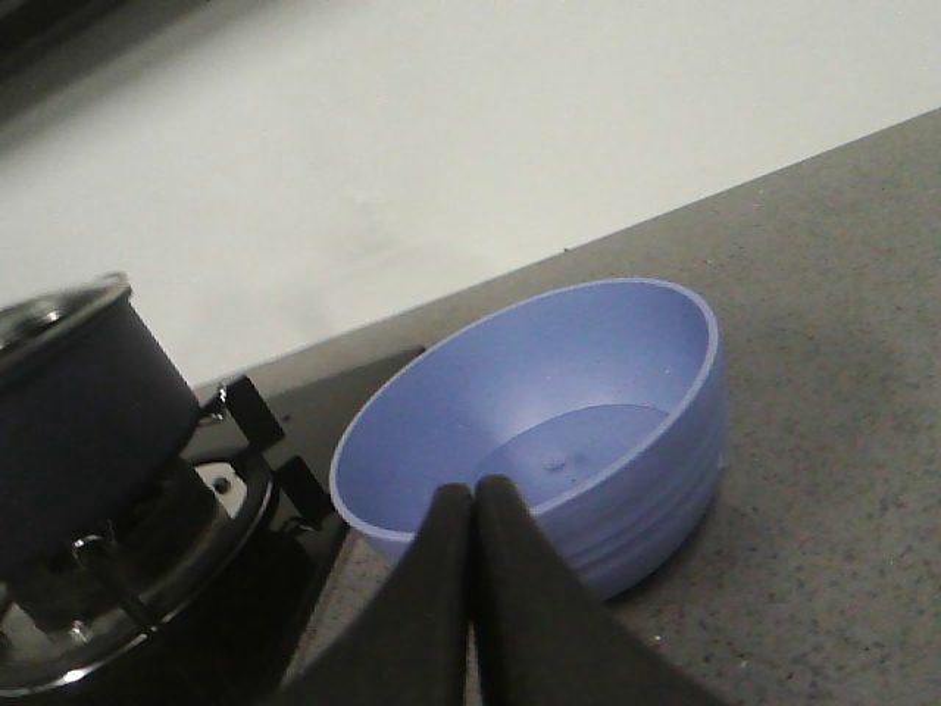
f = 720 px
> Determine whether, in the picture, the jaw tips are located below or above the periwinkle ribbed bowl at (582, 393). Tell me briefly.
In the picture, the jaw tips are below the periwinkle ribbed bowl at (582, 393).
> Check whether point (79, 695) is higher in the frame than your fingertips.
No.
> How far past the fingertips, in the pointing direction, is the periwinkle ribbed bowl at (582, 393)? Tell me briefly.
About 7.9 in, forward only.
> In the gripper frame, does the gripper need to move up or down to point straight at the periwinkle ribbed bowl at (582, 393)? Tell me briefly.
Shift down.
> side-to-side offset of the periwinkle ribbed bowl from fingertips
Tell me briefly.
I'd say 2.0 in to the right.
